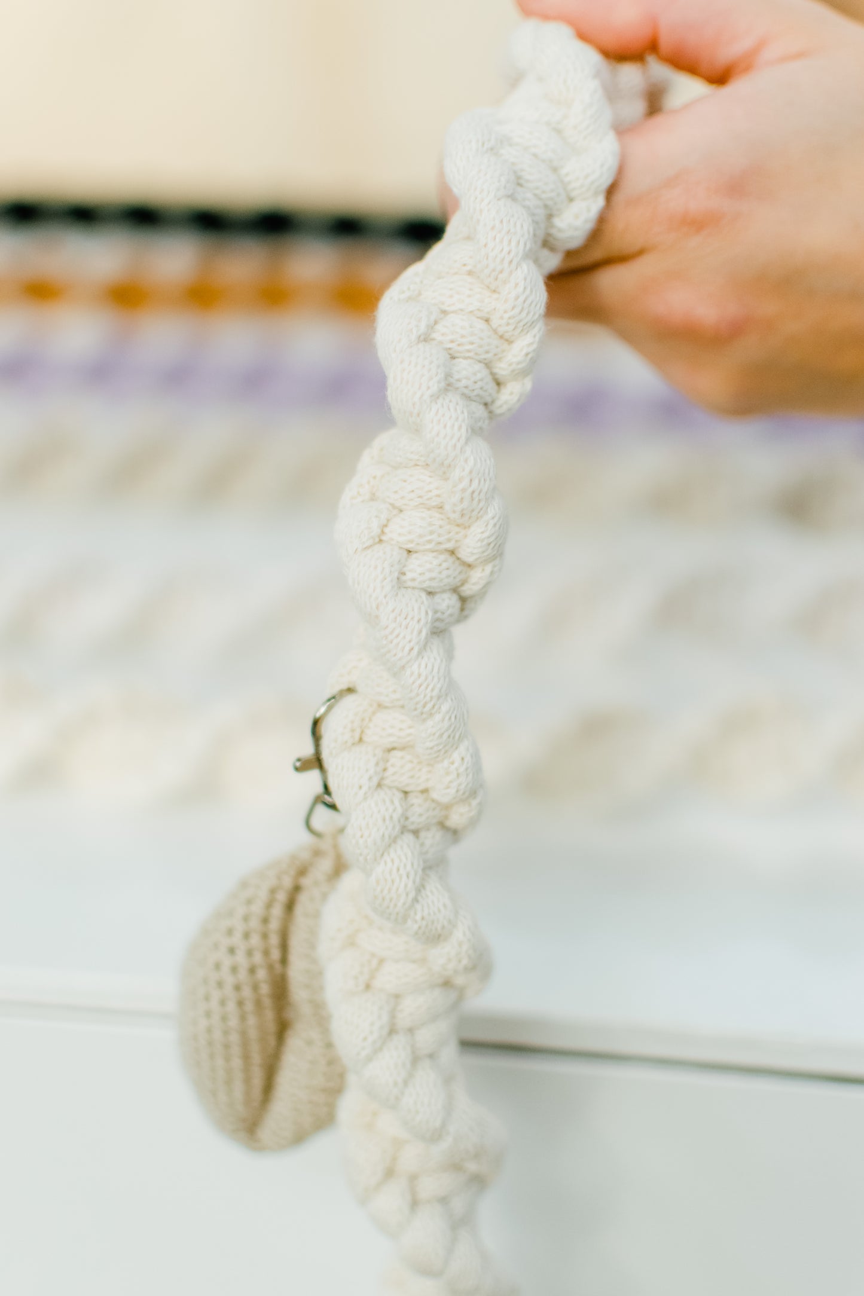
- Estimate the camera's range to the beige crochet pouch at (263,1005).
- 40.9 centimetres
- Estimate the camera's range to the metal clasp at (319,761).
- 39.2 centimetres
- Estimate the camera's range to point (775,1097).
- 44.4 centimetres
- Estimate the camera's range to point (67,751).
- 54.4 centimetres
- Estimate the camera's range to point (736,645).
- 59.0 centimetres
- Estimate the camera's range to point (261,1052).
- 41.4 centimetres
